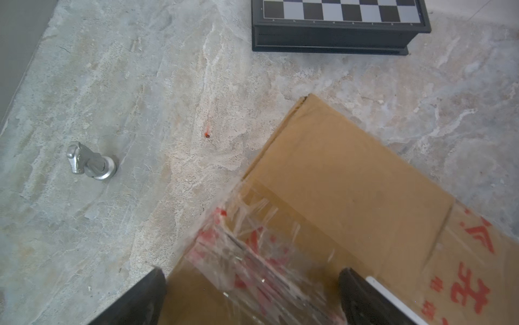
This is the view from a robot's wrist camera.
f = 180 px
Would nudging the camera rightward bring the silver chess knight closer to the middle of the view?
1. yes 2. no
2
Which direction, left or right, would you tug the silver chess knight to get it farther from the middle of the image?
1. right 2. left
2
